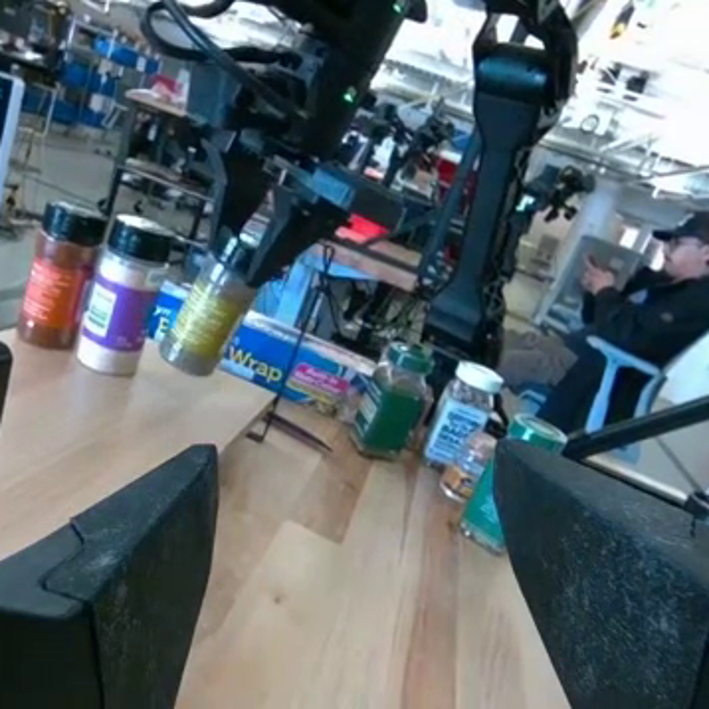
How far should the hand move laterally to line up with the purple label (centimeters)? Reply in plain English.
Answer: With respect to the gripper tips, the lateral displacement of the purple label is 13.1cm to the left.
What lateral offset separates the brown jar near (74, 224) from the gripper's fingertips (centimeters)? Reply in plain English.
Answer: The lateral shift required before the jaws line up with the brown jar is 16.3cm to the left.
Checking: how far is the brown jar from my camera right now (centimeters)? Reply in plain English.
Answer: Along the camera's viewing axis, the brown jar is 44.9cm out.
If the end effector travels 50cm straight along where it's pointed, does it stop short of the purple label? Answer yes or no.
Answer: No.
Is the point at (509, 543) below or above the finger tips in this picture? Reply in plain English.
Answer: The point at (509, 543) appears below the finger tips in the picture.
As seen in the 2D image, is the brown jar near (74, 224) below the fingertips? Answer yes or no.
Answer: No.
